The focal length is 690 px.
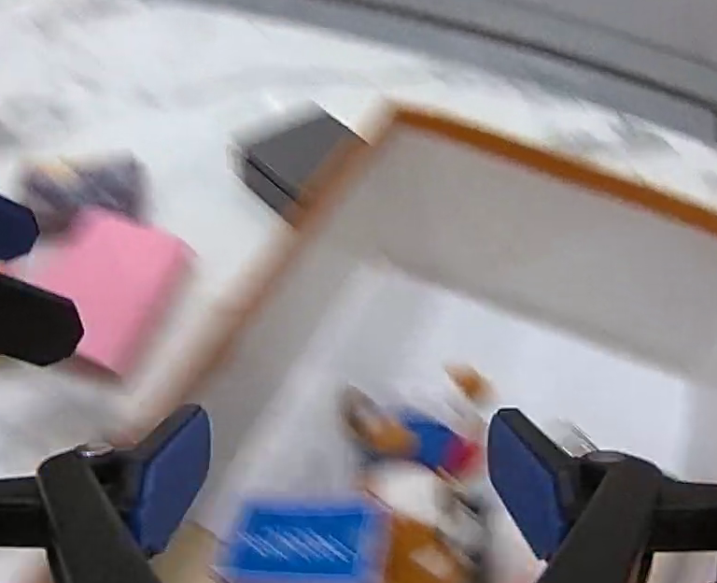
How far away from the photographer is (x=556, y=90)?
139.5cm

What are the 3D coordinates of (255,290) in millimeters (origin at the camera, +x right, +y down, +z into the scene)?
(-40, 0, 272)

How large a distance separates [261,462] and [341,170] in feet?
0.491

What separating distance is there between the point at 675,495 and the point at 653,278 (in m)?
0.293

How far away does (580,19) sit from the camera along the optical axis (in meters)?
1.611

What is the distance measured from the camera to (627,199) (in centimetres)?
33.6

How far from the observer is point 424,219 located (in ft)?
1.306

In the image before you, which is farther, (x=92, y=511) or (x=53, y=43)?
(x=53, y=43)

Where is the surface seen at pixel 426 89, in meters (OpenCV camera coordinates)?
(0.059, -0.175, 0.589)

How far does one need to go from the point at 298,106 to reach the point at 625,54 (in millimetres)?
1262

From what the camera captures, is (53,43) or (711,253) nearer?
(711,253)

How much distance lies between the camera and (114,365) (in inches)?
14.13

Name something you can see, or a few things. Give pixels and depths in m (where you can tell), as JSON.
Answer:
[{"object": "black case", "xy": [294, 158], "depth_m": 0.459}, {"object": "blue packet", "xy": [303, 541]}]

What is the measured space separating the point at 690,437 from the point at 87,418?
327mm

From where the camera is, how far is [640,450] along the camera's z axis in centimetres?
35.7

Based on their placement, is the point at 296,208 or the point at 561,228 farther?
the point at 296,208

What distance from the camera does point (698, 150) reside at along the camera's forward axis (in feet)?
1.840

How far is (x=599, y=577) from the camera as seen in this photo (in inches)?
2.64
